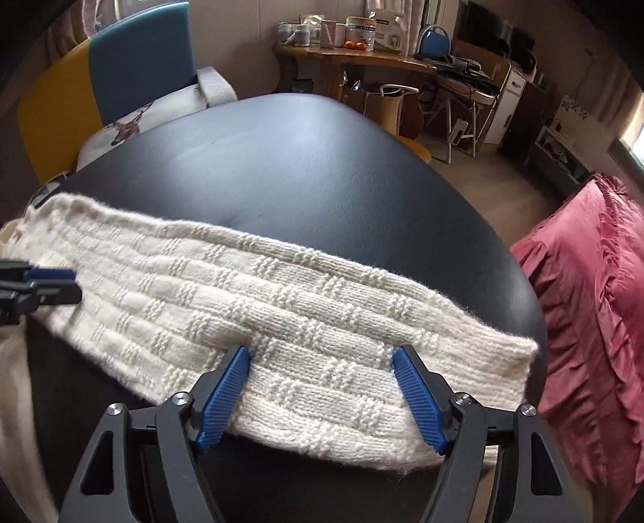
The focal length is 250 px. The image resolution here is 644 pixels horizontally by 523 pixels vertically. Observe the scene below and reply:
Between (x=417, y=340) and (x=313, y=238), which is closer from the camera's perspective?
(x=417, y=340)

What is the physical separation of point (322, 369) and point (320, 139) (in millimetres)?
247

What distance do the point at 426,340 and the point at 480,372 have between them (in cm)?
4.3

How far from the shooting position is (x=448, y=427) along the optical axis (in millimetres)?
66

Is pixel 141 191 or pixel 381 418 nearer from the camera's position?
pixel 381 418

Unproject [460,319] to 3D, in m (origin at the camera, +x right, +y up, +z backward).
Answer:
(0.087, -0.025, -0.132)

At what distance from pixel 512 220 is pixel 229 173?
139.9 cm

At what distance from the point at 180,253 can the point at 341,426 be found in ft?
0.47

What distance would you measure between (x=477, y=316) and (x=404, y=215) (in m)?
0.10

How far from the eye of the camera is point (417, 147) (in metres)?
0.84

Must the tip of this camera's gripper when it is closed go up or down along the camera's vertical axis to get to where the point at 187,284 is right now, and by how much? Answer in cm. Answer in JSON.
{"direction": "up", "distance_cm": 3.3}

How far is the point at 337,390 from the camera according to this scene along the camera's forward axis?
0.11m

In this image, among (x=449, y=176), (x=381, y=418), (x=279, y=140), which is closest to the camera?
(x=381, y=418)

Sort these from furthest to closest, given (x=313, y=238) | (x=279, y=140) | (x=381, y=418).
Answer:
(x=279, y=140) > (x=313, y=238) > (x=381, y=418)

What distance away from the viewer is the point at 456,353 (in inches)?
4.86

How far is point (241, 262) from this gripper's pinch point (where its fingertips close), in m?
0.07

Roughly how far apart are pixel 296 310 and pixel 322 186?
129 millimetres

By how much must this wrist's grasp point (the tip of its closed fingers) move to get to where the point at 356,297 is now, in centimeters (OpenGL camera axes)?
(2.0, 2.7, -0.6)

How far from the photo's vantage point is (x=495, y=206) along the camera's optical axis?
3.393 ft

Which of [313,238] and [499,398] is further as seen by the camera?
[313,238]

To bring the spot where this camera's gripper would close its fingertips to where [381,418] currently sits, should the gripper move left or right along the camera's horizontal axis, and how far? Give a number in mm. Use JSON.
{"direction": "right", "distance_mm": 29}

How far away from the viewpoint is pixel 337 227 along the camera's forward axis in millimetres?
186

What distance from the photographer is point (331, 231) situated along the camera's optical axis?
0.602 feet

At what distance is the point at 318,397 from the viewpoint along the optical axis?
10.9 centimetres

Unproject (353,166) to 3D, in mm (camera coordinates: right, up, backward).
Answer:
(35, 114, -228)

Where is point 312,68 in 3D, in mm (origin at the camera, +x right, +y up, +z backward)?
(-26, 928, -787)

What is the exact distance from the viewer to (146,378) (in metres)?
0.10
